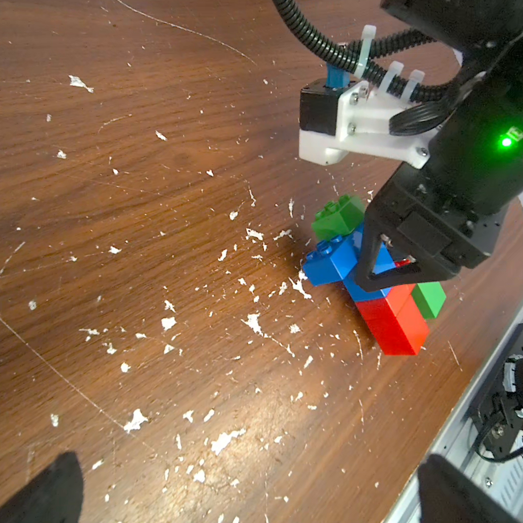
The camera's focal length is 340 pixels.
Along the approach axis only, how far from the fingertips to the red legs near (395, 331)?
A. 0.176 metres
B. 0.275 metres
A.

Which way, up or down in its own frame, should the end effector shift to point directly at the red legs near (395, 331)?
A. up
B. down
B.

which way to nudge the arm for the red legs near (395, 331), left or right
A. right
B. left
A.

